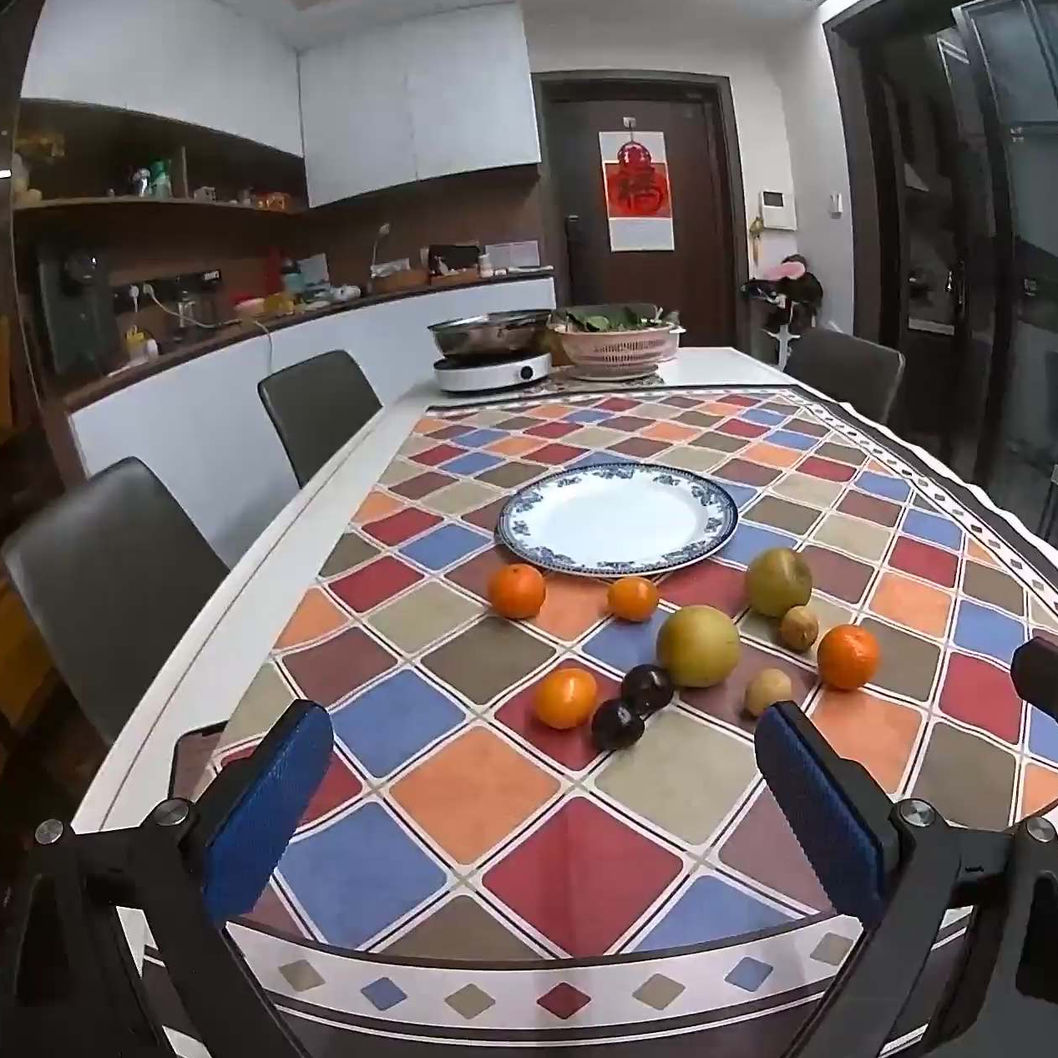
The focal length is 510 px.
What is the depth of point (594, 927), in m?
0.175
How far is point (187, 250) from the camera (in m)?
1.272
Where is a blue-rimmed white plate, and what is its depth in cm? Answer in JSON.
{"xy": [607, 521], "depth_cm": 47.0}
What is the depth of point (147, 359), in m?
1.092
